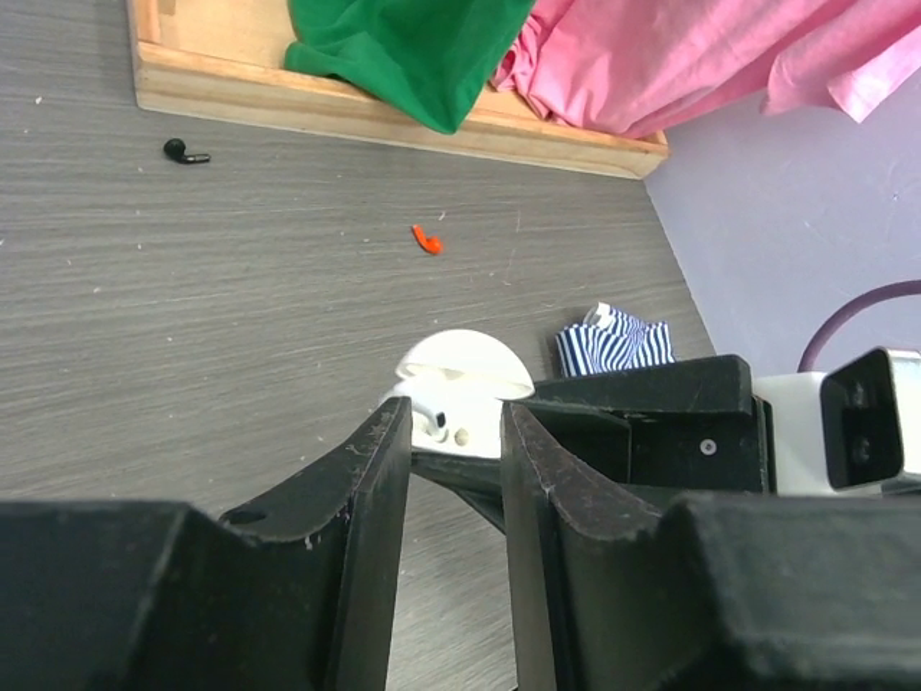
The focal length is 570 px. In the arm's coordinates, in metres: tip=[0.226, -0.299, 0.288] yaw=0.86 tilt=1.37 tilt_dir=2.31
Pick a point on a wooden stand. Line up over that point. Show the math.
Wooden stand: pixel (374, 115)
Where the gripper would land: (241, 532)
Offset right in the picture ≈ 0.043 m
Offset up in the picture ≈ 0.344 m
Picture right, in the arm's axes = (cos(yaw), sin(yaw)) = (cos(0.86), sin(0.86)) = (0.652, 0.758)
Picture up, in the arm's axes = (-sin(yaw), cos(yaw)) = (-0.758, 0.652)
Move = offset right × picture right + offset up × picture up = 0.043 × (0.652, 0.758) + 0.344 × (-0.758, 0.652) = (-0.233, 0.257) m
Goal = tip + move = (0.226, -0.299) + (-0.233, 0.257) = (-0.007, -0.042) m
Length of the move = √((-0.233)² + 0.257²) = 0.347 m
Lined up to begin with (within 0.02 m)? 0.347 ≥ 0.02, so no
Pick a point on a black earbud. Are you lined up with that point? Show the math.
Black earbud: pixel (179, 154)
Where the gripper would land: (241, 532)
Offset right in the picture ≈ -0.093 m
Offset up in the picture ≈ 0.259 m
Picture right, in the arm's axes = (cos(yaw), sin(yaw)) = (cos(0.86), sin(0.86)) = (0.652, 0.758)
Picture up, in the arm's axes = (-sin(yaw), cos(yaw)) = (-0.758, 0.652)
Move = offset right × picture right + offset up × picture up = -0.093 × (0.652, 0.758) + 0.259 × (-0.758, 0.652) = (-0.257, 0.098) m
Goal = tip + move = (0.226, -0.299) + (-0.257, 0.098) = (-0.031, -0.201) m
Length of the move = √((-0.257)² + 0.098²) = 0.275 m
Lined up (within 0.02 m)? 0.275 ≥ 0.02, so no
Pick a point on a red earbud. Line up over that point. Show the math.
Red earbud: pixel (426, 239)
Where the gripper would land: (241, 532)
Offset right in the picture ≈ 0.115 m
Offset up in the picture ≈ 0.261 m
Picture right, in the arm's axes = (cos(yaw), sin(yaw)) = (cos(0.86), sin(0.86)) = (0.652, 0.758)
Picture up, in the arm's axes = (-sin(yaw), cos(yaw)) = (-0.758, 0.652)
Move = offset right × picture right + offset up × picture up = 0.115 × (0.652, 0.758) + 0.261 × (-0.758, 0.652) = (-0.123, 0.257) m
Goal = tip + move = (0.226, -0.299) + (-0.123, 0.257) = (0.103, -0.042) m
Length of the move = √((-0.123)² + 0.257²) = 0.285 m
Lined up to begin with (within 0.02 m)? 0.285 ≥ 0.02, so no
